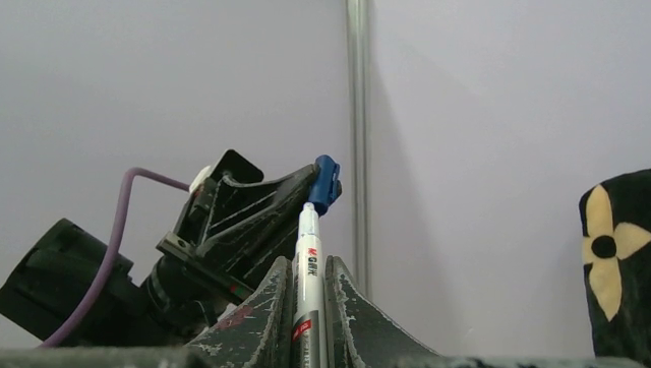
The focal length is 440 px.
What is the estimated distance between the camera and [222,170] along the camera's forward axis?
36.2 centimetres

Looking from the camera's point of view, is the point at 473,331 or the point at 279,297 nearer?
the point at 279,297

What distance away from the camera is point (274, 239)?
25.2cm

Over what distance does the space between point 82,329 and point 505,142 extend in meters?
0.674

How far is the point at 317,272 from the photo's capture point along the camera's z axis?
0.407ft

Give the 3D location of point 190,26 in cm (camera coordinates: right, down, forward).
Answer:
(-22.5, -26.2, 74.5)

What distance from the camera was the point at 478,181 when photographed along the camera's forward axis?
0.784 meters

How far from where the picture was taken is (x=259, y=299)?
0.336 ft

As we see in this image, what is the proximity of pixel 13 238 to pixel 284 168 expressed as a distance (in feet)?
1.479

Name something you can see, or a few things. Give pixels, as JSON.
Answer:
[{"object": "slim white marker pen", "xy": [308, 238]}]

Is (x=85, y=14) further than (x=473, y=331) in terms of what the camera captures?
No

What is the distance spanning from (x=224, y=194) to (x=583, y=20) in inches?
24.41

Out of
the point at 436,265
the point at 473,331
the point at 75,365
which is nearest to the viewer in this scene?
the point at 75,365

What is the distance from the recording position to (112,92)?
66.6cm

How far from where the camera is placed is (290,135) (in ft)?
2.850

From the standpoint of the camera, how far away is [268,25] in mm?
840

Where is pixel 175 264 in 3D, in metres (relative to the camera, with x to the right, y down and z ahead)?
(-0.095, 0.051, 0.274)

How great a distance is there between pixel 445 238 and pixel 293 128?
36.2cm
